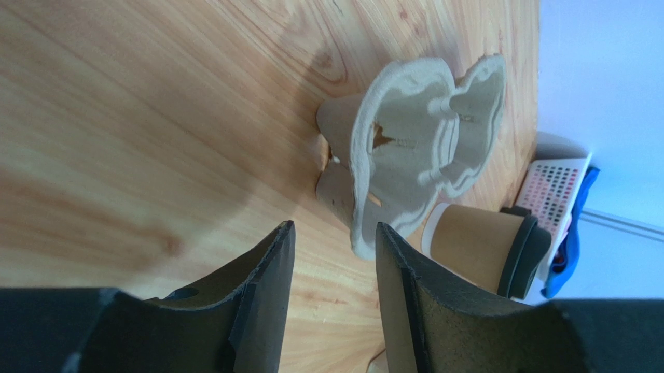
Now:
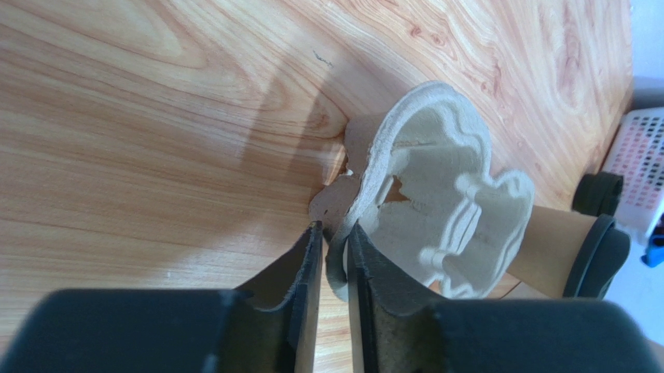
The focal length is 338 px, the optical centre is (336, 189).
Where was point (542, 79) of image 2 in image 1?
hidden
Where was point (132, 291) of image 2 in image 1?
on the gripper
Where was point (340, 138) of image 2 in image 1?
[337, 86]
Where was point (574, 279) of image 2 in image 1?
[510, 264]
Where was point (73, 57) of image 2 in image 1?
out of view
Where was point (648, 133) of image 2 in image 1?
[548, 179]
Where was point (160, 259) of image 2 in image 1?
[167, 140]
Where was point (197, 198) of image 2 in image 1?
[214, 88]
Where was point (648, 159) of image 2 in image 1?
[548, 200]
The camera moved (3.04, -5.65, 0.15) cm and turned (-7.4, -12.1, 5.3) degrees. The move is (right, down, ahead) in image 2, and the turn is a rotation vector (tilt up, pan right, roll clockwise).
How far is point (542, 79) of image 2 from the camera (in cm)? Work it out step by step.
Match in image 1: hidden, so can't triangulate
Depth by eye ≈ 32.5 cm
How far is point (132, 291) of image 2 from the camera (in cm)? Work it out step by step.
Match in image 1: it moves with the camera, so can't triangulate
Depth by eye ≈ 3.3 cm
